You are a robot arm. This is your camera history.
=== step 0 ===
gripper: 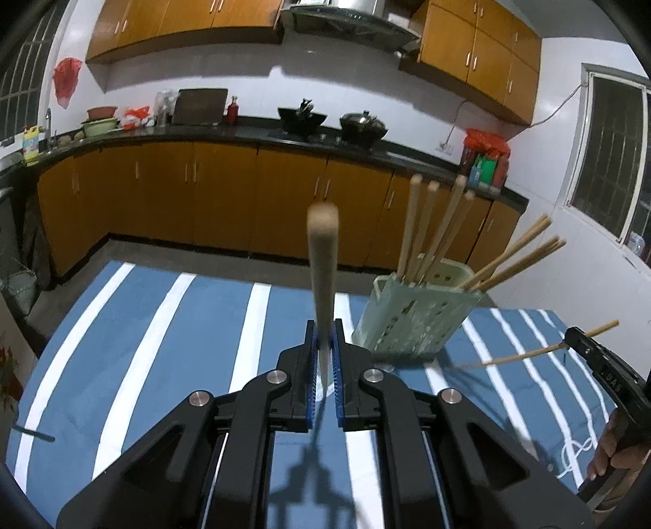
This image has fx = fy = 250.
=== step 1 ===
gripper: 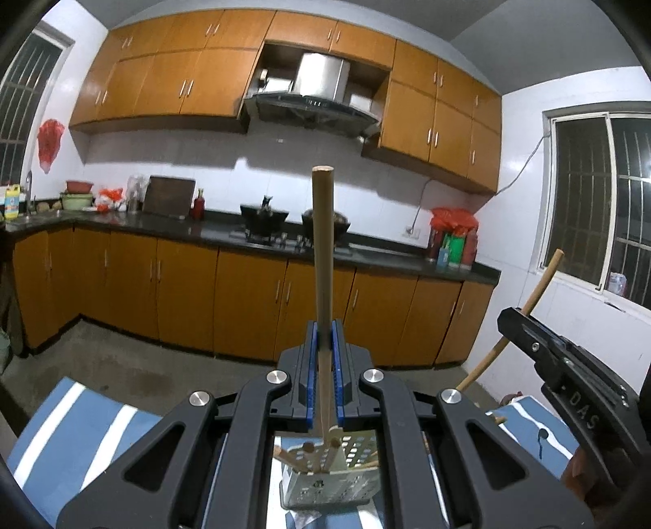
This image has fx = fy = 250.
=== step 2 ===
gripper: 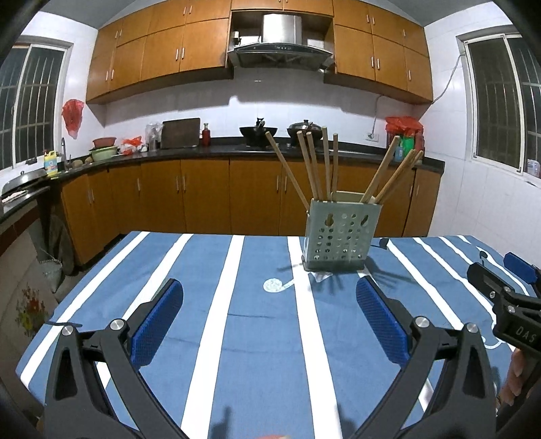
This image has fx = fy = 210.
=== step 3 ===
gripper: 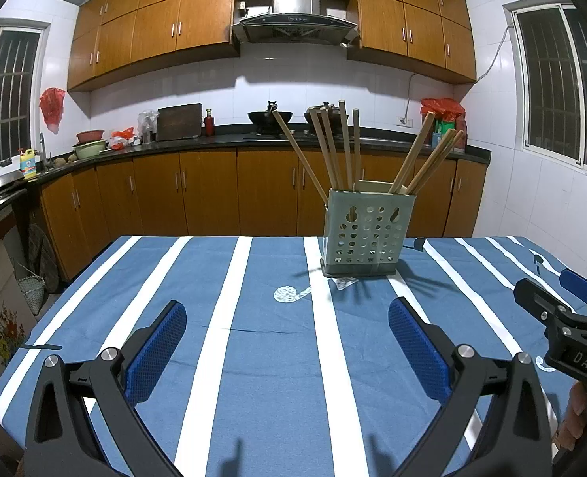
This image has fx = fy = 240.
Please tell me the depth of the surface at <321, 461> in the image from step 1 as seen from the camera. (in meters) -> 0.184m
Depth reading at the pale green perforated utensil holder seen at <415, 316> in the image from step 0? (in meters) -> 0.280m
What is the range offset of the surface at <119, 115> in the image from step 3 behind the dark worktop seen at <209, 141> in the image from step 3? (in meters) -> 0.229m
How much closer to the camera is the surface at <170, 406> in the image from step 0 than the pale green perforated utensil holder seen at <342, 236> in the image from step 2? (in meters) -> 0.165m
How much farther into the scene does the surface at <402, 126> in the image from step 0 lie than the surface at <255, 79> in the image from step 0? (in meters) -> 0.272m
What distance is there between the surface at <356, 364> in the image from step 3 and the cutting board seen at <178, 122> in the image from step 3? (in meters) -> 2.164m
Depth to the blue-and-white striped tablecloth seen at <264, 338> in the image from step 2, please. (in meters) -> 0.250m
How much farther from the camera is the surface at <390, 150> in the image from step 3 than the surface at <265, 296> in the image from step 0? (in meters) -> 1.053m
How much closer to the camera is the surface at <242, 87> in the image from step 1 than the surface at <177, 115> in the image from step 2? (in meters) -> 0.585m
